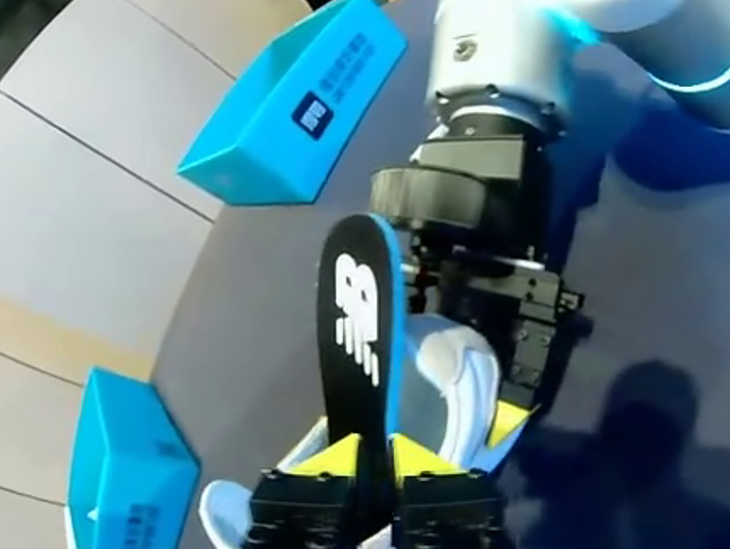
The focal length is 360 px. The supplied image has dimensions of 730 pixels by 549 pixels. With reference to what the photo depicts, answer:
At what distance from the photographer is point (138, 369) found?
158.5 cm

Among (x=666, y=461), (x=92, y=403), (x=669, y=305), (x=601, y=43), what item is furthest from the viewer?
(x=92, y=403)

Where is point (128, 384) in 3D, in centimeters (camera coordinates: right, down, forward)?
(-44.8, 19.8, 54.5)

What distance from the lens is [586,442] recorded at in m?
0.18

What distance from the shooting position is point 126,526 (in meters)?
0.33

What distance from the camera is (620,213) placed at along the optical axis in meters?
0.23

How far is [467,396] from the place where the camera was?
16.4 cm

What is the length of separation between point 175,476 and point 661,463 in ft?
1.76

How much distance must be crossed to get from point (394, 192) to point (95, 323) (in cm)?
184.8

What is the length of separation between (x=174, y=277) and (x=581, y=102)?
1.89m

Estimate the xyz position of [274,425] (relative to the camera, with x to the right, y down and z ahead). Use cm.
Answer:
(-10.1, 16.4, 36.1)

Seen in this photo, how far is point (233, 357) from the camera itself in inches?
18.22

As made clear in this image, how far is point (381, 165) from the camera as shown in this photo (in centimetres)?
43.7

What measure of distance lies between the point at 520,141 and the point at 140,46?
2086mm

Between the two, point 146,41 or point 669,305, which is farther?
point 146,41

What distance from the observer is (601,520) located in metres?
0.15

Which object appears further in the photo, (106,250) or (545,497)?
(106,250)

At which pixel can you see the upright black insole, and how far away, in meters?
[359,332], 0.170 meters
